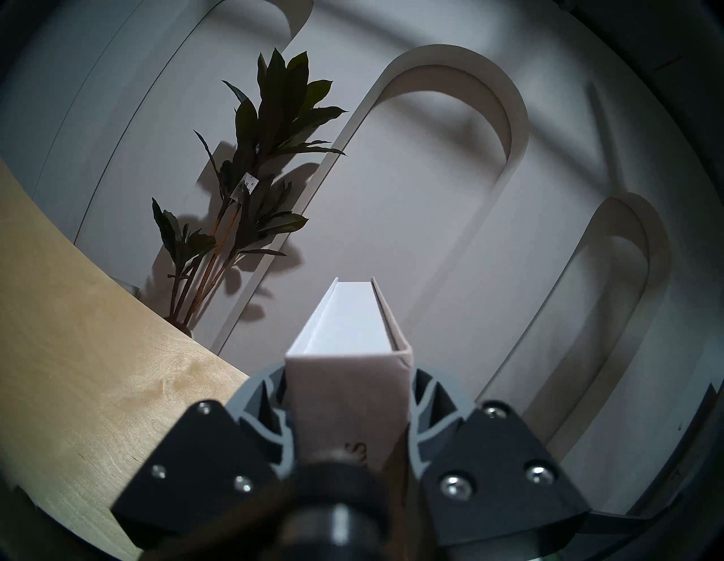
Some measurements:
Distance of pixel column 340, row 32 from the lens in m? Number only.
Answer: 1.20
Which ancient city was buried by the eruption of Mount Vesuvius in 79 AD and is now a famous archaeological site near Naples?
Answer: The city was Pompeii.
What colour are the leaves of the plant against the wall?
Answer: Dark green
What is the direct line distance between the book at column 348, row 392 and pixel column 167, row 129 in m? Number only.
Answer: 1.99
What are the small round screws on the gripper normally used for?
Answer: Fastening parts together
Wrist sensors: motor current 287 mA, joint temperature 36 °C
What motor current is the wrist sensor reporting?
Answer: The reported motor current is 287 mA.
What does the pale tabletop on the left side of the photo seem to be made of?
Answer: It seems to be made of wood.
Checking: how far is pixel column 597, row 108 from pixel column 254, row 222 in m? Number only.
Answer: 1.94
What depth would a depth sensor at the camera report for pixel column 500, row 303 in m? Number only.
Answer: 1.32
